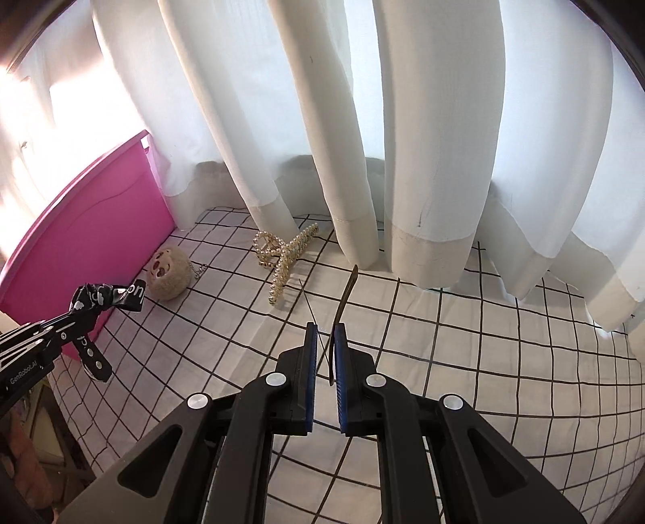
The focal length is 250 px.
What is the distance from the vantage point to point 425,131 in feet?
0.414

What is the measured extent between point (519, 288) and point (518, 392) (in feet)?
0.353

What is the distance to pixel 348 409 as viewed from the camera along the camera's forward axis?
67 millimetres

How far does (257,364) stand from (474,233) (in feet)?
0.756

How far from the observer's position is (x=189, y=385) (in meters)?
0.202

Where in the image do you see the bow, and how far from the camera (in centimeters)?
(117, 296), 12.1 centimeters

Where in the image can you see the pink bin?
(88, 225)

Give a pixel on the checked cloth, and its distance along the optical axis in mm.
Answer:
[484, 363], 183 mm

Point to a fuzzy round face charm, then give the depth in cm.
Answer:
(167,274), 25.0 cm

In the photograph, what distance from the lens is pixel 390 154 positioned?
167 mm

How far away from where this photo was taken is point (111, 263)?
0.854 feet

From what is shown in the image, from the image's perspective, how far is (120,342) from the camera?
0.780 ft

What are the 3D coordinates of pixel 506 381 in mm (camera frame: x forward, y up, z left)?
(167, -98, -169)

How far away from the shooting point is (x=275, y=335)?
23.0 centimetres

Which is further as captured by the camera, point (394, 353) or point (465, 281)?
point (465, 281)

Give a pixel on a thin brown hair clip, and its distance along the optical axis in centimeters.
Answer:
(346, 290), 25.4 centimeters

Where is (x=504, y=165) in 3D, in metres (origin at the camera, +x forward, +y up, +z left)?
(0.182, 0.111, -0.182)

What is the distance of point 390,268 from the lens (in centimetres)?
25.5

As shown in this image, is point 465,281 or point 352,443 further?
point 465,281

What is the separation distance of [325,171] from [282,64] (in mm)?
148

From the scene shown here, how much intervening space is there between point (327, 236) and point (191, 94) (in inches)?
11.48

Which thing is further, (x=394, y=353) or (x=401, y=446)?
(x=394, y=353)
